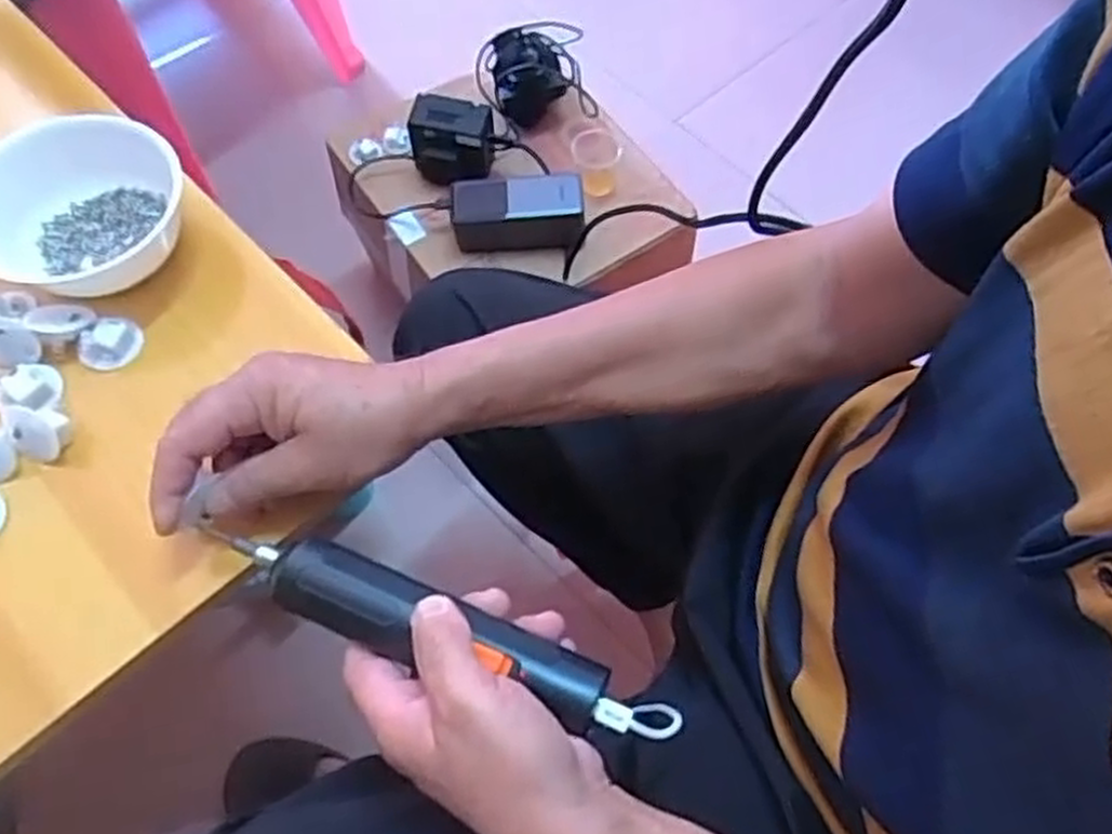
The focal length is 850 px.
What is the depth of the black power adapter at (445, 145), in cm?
86.5
